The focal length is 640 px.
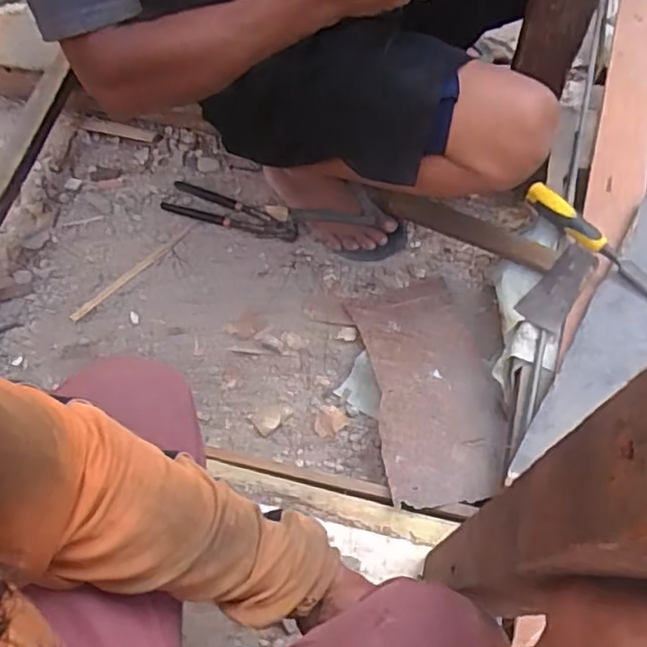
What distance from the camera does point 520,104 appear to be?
2.357 feet

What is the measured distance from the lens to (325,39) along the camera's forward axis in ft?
2.479

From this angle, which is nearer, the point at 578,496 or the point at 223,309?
the point at 578,496

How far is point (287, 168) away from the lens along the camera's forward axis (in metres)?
0.942

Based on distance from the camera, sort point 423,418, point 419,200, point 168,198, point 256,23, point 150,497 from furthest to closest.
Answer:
point 168,198 > point 419,200 > point 423,418 > point 256,23 > point 150,497

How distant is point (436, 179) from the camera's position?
0.786m

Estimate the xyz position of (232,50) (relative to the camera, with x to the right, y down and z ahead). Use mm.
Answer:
(-88, -266, 625)

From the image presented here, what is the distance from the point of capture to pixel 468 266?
0.960 meters

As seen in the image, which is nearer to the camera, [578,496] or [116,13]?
[578,496]

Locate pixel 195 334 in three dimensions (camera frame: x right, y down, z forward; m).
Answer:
(-0.187, 0.016, 0.933)

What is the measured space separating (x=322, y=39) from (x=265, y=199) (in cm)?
30.6

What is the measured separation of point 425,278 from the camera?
954 mm

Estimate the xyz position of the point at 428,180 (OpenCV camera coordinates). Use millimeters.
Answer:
(130, -177, 793)

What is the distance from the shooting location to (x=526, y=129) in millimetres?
719

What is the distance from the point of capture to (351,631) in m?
0.394

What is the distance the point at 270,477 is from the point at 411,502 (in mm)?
172

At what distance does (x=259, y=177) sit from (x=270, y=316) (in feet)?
0.788

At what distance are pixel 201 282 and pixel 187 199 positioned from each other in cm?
15.2

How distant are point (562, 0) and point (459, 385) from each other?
0.482 metres

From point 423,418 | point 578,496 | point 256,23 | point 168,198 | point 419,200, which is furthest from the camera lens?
point 168,198

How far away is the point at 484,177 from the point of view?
0.757 meters

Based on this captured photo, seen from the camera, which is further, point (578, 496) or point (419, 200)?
point (419, 200)

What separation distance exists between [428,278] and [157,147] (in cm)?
49.5
